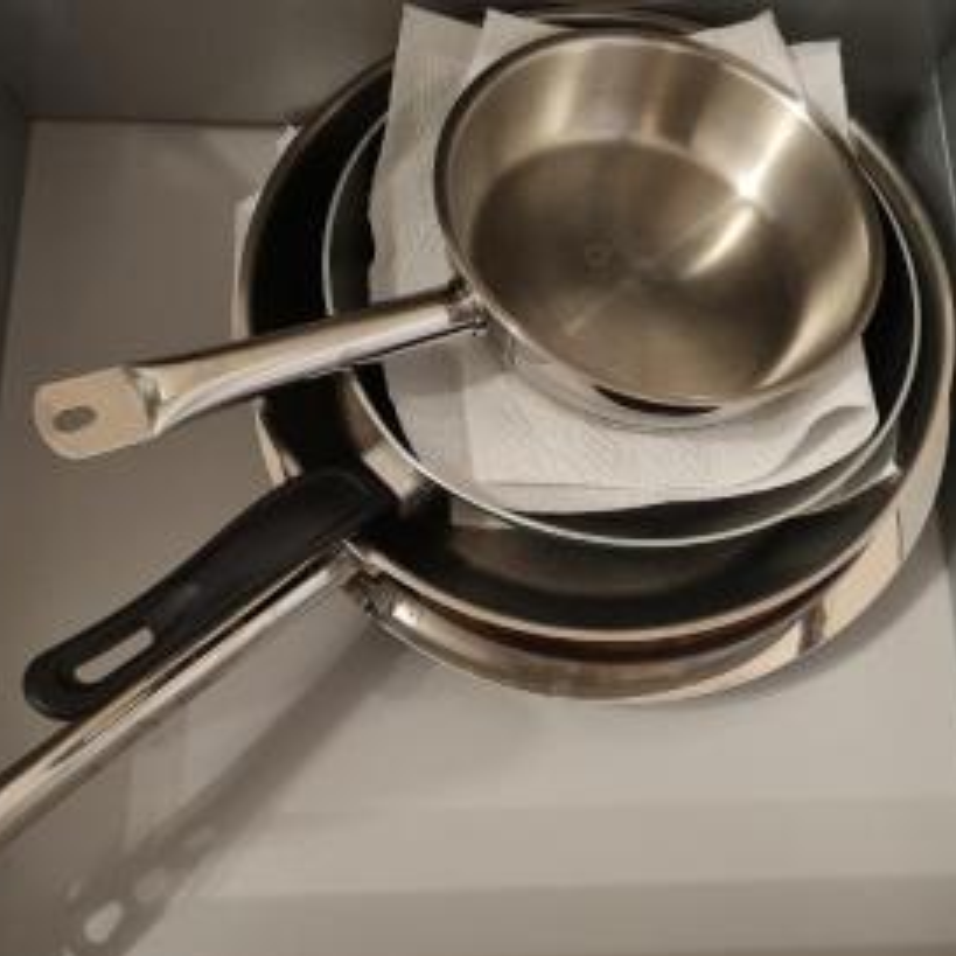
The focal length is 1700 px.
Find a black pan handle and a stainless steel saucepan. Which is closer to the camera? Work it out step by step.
Black pan handle: pixel (204, 590), depth ~ 57.2 cm
Stainless steel saucepan: pixel (590, 250), depth ~ 69.3 cm
Depths: 57.2 < 69.3
Answer: black pan handle
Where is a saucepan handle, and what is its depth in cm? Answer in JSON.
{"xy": [232, 372], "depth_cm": 57.0}
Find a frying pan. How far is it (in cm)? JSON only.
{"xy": [404, 614], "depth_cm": 65.1}
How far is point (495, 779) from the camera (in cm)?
65.5
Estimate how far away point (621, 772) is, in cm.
66.1
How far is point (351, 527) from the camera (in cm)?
60.0
